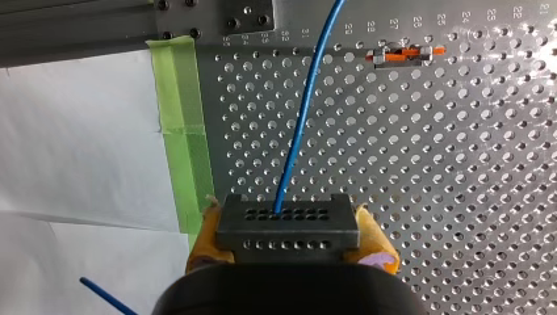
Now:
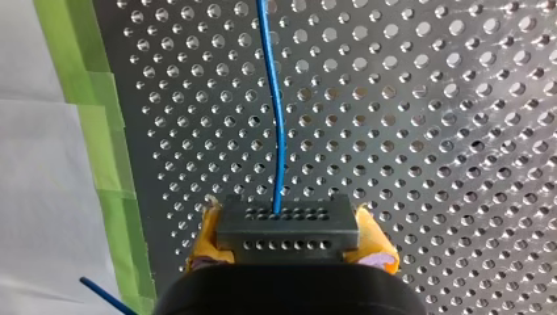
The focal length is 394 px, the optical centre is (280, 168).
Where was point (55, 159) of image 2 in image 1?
[163, 271]
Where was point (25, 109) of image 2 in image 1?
[147, 236]
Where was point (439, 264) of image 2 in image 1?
out of view
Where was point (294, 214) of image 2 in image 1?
on the gripper
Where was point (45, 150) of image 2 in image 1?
[156, 264]
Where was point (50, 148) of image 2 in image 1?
[160, 263]
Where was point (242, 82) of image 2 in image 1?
hidden
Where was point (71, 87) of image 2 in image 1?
[186, 222]
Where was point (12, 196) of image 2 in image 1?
[120, 297]
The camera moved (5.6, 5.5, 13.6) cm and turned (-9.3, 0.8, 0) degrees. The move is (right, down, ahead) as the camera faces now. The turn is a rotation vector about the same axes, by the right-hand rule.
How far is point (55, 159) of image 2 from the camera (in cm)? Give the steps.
Match in image 1: (163, 271)
Lens distortion: small
With the camera's turn undone = (163, 271) rotated by (9.3, -0.8, 0) degrees = (160, 205)
Shift in x = 160 − 55 = 105 px
Pixels from centre = 160 − 280 = -120 px
Depth = (focal length × move right − pixels from centre × move ahead) / shift = (394 × 5.6 − (-120) × 13.6) / 105 = (2206.4 − (-1632)) / 105 = 3838.4 / 105 = 36.6 cm
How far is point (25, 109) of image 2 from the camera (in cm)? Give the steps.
Match in image 1: (147, 236)
Lens distortion: small
With the camera's turn undone = (147, 236) rotated by (9.3, -0.8, 0) degrees = (143, 172)
Shift in x = 143 − 25 = 118 px
Pixels from centre = 143 − 280 = -137 px
Depth = (focal length × move right − pixels from centre × move ahead) / shift = (394 × 5.6 − (-137) × 13.6) / 118 = (2206.4 − (-1863.2)) / 118 = 4069.6 / 118 = 34.5 cm
